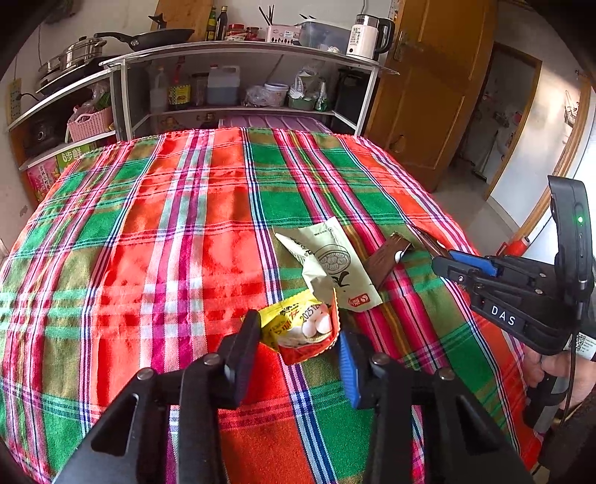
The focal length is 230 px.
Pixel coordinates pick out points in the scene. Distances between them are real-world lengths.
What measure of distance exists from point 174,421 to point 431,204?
345 mm

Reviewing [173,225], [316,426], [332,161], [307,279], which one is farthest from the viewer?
[332,161]

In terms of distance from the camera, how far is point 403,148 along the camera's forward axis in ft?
3.699

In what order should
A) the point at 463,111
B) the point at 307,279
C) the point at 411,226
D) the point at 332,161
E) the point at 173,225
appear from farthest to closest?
the point at 463,111, the point at 332,161, the point at 411,226, the point at 173,225, the point at 307,279

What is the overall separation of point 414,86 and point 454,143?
592 millimetres

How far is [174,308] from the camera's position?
0.405 feet

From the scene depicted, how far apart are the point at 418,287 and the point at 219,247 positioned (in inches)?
6.34

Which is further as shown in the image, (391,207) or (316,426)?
(391,207)

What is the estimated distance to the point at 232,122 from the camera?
0.907 m

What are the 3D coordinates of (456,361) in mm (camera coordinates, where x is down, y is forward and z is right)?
(78, 126, 121)

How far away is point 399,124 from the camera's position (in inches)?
39.46

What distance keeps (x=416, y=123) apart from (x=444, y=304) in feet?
4.224

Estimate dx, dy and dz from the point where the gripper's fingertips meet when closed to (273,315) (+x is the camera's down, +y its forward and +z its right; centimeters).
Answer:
(-0.6, -1.9, -1.0)

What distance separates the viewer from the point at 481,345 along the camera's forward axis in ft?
0.443

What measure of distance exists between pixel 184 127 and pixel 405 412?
128.6cm

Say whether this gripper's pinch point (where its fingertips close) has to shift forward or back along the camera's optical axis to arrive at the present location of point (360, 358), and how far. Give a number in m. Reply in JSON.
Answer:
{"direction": "back", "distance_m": 0.050}

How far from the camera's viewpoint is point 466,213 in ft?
4.767

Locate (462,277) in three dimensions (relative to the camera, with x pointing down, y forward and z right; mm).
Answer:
(17, 148, 135)

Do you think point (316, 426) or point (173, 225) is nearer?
point (316, 426)

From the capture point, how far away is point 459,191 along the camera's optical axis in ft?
5.658

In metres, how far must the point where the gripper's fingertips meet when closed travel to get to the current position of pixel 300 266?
0.043

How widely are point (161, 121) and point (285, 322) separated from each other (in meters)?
1.236

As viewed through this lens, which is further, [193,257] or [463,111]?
[463,111]

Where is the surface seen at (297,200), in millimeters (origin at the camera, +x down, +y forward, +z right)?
(-54, 219, 3)

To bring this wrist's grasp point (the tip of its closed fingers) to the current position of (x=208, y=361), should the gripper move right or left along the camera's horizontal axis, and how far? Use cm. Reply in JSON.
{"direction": "left", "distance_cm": 3.1}

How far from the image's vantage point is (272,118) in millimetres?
990

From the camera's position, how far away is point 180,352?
0.356 feet
